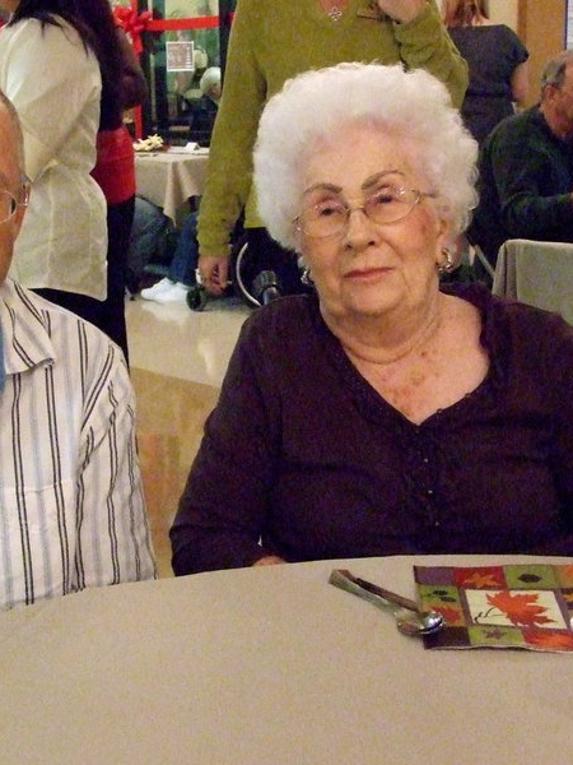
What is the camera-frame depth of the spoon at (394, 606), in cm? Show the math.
Edges: (329, 576), (437, 632)
Actual span across the view: about 11.7 cm
Apparent span = sqrt((437 - 329)^2 + (632 - 576)^2) = 122 px
Focal length: about 1110 px
Distance = focal length * actual span / apparent span = 1110 * 11.7 / 122 = 106.5 cm
